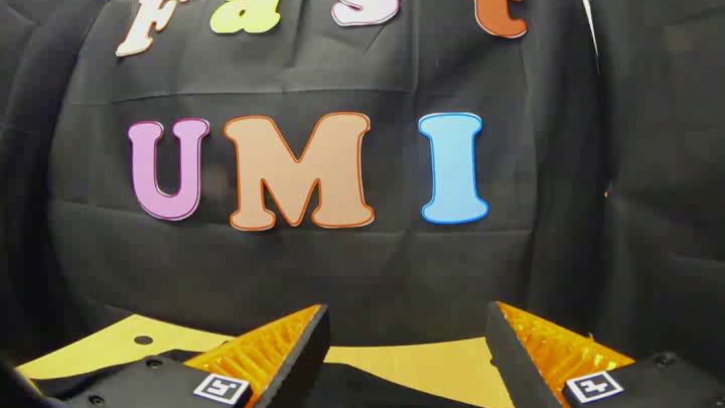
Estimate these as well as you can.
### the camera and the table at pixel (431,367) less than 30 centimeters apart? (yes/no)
no

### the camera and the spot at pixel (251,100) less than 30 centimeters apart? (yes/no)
no

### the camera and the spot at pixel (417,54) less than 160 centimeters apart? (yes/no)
yes

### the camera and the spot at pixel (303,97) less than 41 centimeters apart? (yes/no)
no

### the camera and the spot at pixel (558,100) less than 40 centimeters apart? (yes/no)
no

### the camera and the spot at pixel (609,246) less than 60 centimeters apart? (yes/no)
no

